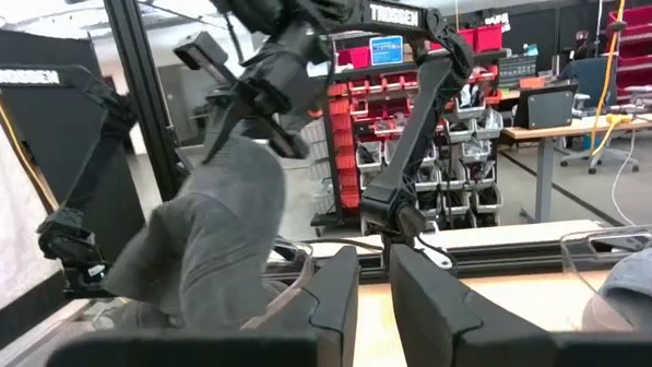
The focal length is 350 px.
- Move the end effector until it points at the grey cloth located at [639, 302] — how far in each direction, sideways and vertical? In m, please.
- 0.237m right and 0.123m down should do it.
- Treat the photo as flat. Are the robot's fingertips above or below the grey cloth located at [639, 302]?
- The robot's fingertips appear above the grey cloth located at [639, 302] in the photo.
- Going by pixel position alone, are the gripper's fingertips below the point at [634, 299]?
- No.
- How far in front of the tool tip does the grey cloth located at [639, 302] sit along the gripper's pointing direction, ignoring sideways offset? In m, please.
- Something like 0.138m.
